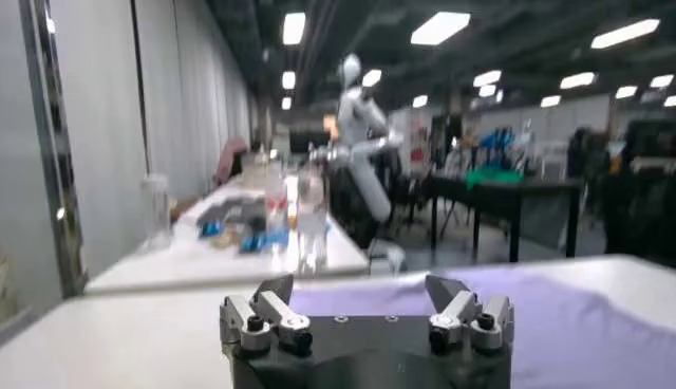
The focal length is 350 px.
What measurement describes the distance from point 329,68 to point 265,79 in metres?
0.92

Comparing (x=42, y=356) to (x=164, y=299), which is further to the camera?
(x=164, y=299)

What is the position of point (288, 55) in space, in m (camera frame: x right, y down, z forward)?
(-0.739, -2.001, 4.866)

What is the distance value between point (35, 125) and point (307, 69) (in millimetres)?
4430

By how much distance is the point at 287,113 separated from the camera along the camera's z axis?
5.02 meters

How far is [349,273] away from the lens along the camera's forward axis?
644 millimetres

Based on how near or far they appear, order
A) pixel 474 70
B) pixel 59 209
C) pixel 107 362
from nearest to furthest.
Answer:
pixel 107 362 → pixel 59 209 → pixel 474 70

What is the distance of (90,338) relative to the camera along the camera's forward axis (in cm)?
44.9

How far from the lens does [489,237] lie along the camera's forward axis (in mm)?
3025

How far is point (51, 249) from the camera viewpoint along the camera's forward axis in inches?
30.73

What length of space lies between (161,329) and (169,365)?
0.09 meters

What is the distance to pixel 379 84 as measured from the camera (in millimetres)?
5292

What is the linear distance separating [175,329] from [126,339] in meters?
0.06

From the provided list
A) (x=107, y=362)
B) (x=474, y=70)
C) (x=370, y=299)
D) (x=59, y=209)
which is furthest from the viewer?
(x=474, y=70)

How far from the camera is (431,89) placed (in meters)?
5.19

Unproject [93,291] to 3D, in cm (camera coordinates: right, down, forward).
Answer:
(-41.3, 15.5, 57.2)

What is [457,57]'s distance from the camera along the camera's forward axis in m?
5.08

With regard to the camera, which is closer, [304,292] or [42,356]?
[42,356]

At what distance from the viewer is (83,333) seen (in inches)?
18.09

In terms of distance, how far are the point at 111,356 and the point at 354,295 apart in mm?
326

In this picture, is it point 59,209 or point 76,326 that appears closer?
point 76,326

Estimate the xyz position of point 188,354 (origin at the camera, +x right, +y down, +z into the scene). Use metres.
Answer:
(-0.184, 0.188, 0.414)

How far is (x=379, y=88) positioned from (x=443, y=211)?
2456 millimetres
